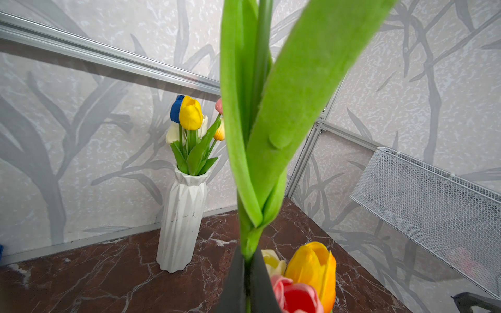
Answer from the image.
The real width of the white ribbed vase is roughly 3 inches.
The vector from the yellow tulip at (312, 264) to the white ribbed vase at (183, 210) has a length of 11 inches.
